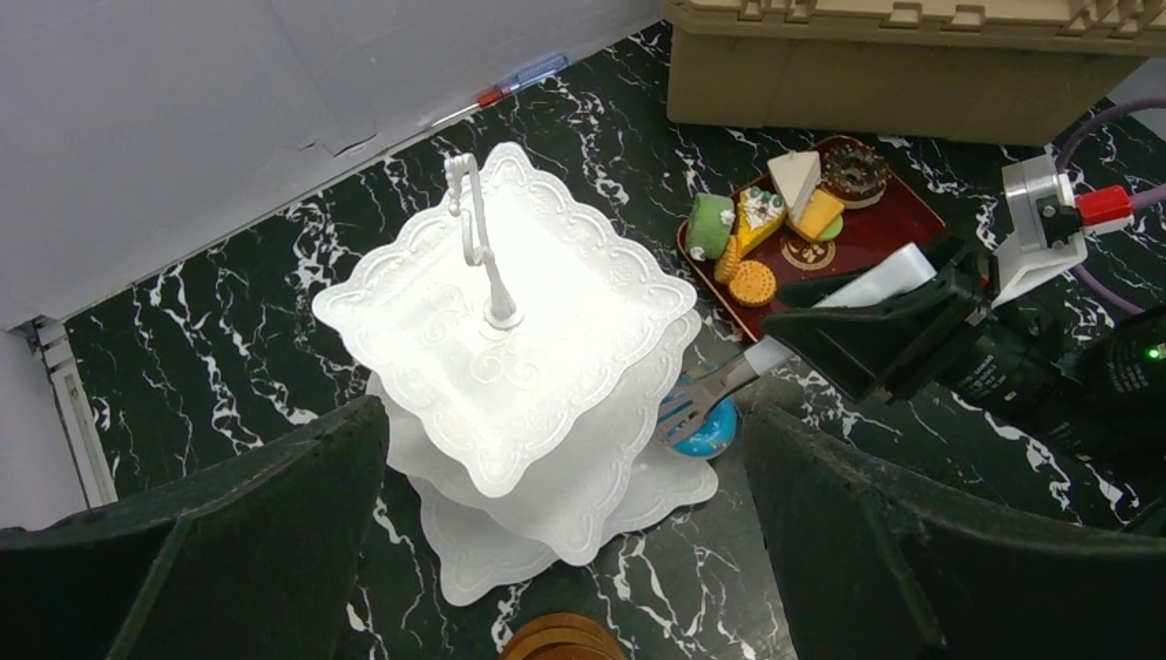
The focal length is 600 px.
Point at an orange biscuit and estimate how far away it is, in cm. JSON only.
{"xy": [730, 257], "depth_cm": 56.0}
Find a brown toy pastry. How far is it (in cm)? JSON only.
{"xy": [755, 282], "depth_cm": 57.9}
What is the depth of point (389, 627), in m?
0.491
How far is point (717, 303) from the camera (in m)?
0.587
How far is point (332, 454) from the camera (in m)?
0.116
